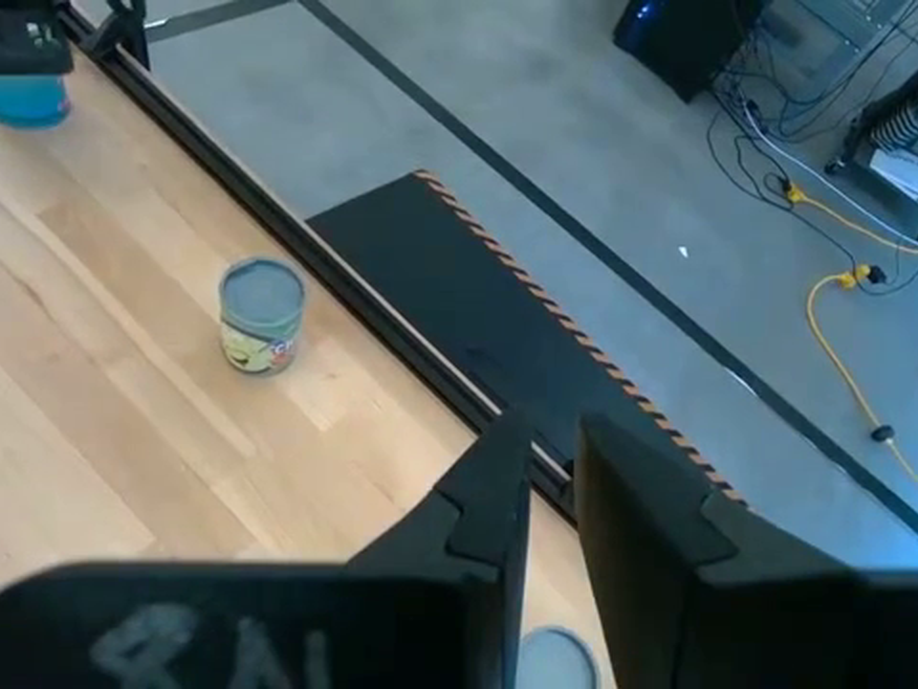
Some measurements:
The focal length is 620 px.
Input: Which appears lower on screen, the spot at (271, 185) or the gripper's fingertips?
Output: In the camera image, the gripper's fingertips appear lower than the spot at (271, 185).
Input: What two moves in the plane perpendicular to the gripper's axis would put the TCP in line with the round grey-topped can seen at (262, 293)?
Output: In the tool frame, pointing the fingers straight at the round grey-topped can seen at (262, 293) calls for a shift of 7.3 inches left and 3.1 inches down.
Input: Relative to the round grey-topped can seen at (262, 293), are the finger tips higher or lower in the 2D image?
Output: In the 2D image, the finger tips appear lower than the round grey-topped can seen at (262, 293).
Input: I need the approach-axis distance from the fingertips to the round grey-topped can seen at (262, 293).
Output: Projected onto the approach axis, the distance from the fingertips to the round grey-topped can seen at (262, 293) comes to 14.3 inches.
